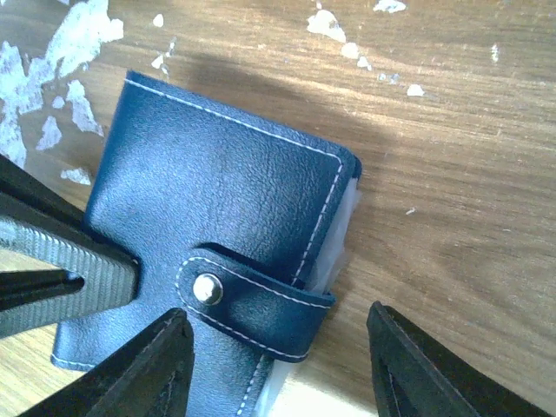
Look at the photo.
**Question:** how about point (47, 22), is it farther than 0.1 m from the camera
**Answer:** yep

